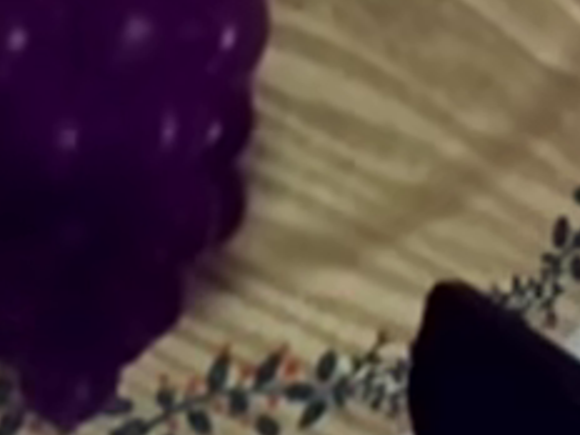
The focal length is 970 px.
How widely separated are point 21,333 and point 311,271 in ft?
0.256

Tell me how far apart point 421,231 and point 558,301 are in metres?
0.046

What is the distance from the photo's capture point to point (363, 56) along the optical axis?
0.208 metres

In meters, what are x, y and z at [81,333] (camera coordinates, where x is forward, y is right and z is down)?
(0.160, -0.035, 0.020)

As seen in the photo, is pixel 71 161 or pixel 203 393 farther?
pixel 203 393

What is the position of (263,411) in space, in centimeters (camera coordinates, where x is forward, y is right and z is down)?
(22.5, -0.5, 4.5)

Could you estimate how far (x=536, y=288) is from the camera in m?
0.238

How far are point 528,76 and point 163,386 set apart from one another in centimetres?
11.0

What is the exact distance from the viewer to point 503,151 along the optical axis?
22.5 centimetres

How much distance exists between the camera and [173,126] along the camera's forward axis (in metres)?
0.144

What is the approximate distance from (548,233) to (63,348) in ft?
0.417

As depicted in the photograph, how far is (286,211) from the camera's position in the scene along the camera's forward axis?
0.703ft

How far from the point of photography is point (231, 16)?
14.1 centimetres

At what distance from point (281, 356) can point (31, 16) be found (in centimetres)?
11.4

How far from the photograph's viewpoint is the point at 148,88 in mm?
140

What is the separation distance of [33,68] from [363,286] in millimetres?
110

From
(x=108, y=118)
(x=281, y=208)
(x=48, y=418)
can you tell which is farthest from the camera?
(x=281, y=208)

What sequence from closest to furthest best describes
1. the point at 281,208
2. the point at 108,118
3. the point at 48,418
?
the point at 108,118 < the point at 48,418 < the point at 281,208

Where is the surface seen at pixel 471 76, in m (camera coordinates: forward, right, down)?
(0.217, 0.042, -0.031)

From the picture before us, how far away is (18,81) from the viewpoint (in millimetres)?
136

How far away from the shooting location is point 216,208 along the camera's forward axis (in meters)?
0.161

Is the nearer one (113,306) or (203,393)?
(113,306)
